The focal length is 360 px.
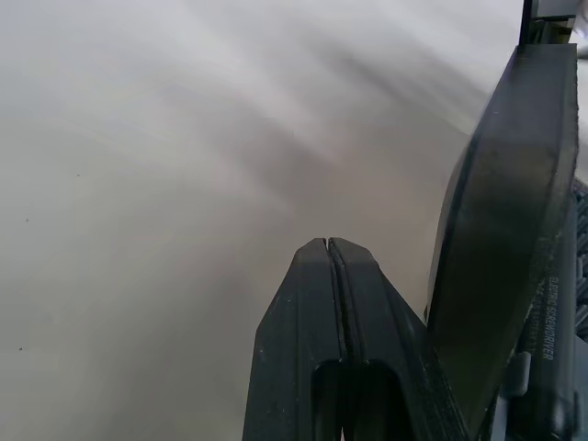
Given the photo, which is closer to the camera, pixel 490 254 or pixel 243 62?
pixel 490 254

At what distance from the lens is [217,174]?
133mm

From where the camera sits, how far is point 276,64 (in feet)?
0.608

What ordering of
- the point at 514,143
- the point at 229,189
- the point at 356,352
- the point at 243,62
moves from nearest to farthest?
the point at 356,352 < the point at 514,143 < the point at 229,189 < the point at 243,62

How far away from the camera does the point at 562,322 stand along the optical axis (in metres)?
0.101

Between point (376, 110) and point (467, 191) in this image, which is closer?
point (467, 191)

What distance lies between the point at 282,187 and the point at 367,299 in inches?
3.13

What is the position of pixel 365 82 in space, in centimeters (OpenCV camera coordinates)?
(4.1, -8.0, 20.7)

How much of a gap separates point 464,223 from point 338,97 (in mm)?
130

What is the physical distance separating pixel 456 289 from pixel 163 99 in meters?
0.126

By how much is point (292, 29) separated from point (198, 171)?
123 millimetres

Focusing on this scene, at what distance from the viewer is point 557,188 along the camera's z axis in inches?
2.89

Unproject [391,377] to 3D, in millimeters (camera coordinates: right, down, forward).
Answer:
(16, 25, 57)

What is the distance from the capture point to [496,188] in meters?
0.077

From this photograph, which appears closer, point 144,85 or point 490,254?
point 490,254

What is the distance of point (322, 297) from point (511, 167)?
0.050 meters

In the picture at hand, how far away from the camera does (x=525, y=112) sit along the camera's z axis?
0.088m

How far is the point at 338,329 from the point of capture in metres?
0.063

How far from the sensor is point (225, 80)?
0.526ft

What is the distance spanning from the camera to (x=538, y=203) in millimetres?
73

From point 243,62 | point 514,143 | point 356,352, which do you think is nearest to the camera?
point 356,352

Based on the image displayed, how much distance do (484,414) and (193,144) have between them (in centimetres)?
12.2

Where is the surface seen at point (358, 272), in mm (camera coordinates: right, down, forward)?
(13, 10, 73)
